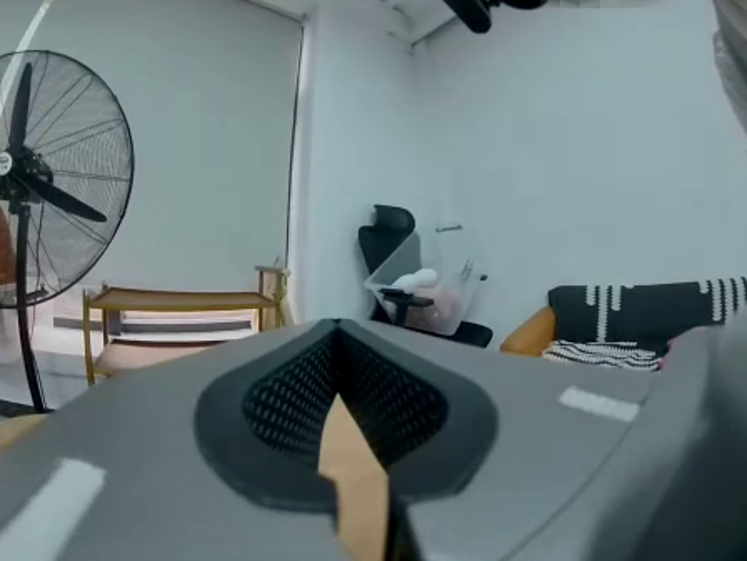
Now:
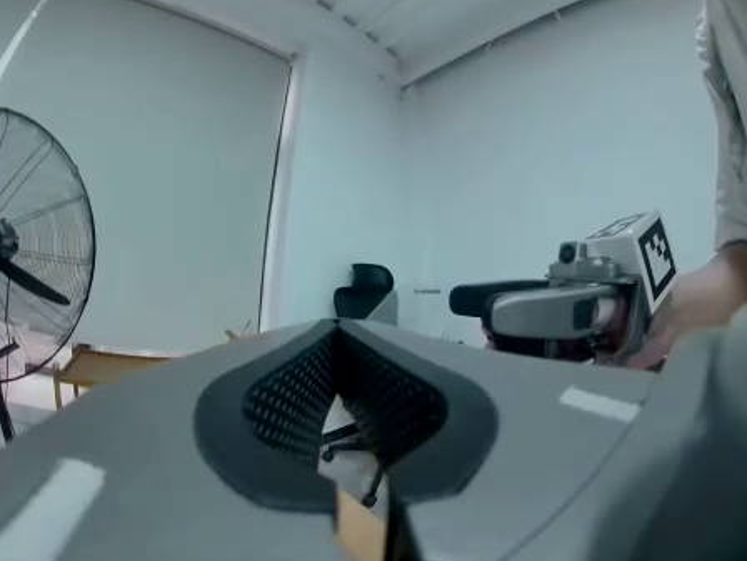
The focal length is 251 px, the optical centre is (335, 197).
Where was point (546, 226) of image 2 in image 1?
[559, 161]
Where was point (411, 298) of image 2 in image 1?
[432, 238]
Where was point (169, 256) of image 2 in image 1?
[198, 201]
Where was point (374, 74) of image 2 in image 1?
[382, 32]
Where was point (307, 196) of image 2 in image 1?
[327, 140]
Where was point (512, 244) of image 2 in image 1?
[528, 181]
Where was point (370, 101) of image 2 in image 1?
[381, 56]
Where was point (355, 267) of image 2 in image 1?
[377, 208]
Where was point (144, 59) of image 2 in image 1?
[164, 25]
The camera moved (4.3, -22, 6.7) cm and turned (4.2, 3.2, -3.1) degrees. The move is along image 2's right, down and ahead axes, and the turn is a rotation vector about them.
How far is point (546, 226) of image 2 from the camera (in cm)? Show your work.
In image 1: (559, 161)
Lens distortion: too large to triangulate
Estimated depth: about 119.5 cm
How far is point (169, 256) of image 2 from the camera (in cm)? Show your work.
In image 1: (198, 201)
Lens distortion: too large to triangulate
Estimated depth: about 109.6 cm
